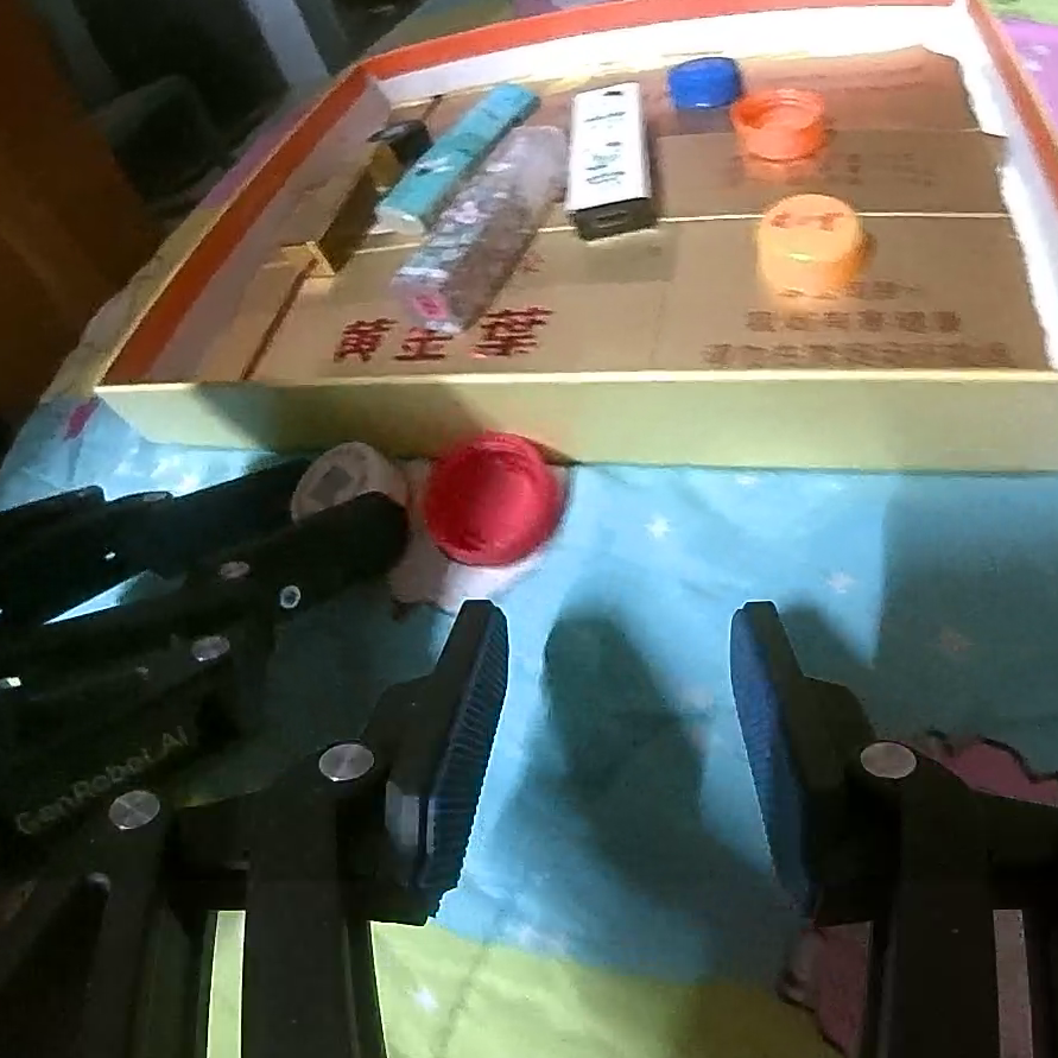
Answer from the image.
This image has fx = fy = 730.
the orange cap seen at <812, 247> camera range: 7.2 inches
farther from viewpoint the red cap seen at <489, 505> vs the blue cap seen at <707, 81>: the blue cap
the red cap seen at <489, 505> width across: 1.2 inches
